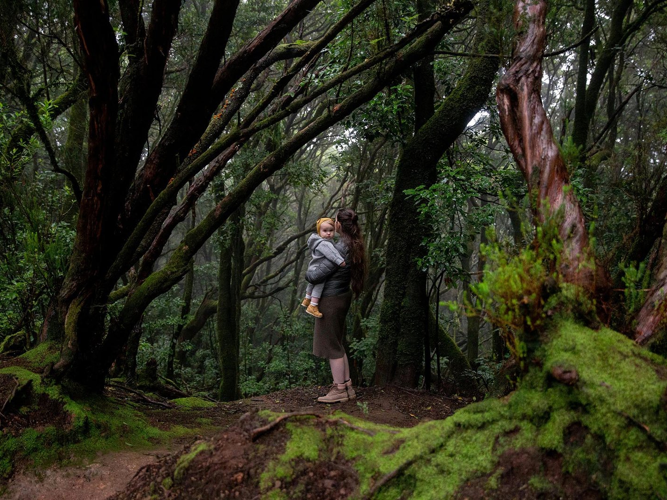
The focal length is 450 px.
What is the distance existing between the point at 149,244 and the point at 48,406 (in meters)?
1.87

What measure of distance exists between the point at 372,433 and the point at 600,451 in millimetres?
905

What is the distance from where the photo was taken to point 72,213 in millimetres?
7329

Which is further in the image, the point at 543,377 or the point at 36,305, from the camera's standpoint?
the point at 36,305

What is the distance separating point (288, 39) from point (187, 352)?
1015cm

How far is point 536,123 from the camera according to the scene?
8.99ft

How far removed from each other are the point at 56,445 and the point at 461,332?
16408 mm

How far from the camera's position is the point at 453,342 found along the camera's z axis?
25.7 ft

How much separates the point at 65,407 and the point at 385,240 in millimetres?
10321

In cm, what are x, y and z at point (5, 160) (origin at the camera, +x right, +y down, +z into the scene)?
(-333, -90, 454)

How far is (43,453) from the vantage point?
2.98 metres

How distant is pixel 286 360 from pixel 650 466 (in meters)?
12.4

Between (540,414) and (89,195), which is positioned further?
(89,195)

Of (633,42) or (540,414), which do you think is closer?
(540,414)

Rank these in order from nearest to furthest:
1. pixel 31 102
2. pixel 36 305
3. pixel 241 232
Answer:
pixel 31 102 < pixel 36 305 < pixel 241 232

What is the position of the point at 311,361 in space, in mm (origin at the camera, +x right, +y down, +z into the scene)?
(-627, 3246, 12964)

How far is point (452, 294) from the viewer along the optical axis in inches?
957

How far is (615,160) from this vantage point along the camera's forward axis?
8248 millimetres

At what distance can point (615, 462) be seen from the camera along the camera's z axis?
1447 millimetres

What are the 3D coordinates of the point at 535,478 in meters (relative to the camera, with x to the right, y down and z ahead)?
(0.69, 0.78, 1.52)

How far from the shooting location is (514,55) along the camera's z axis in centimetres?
299

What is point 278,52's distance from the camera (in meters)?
5.82

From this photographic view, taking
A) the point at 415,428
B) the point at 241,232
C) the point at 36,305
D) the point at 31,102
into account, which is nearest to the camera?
the point at 415,428
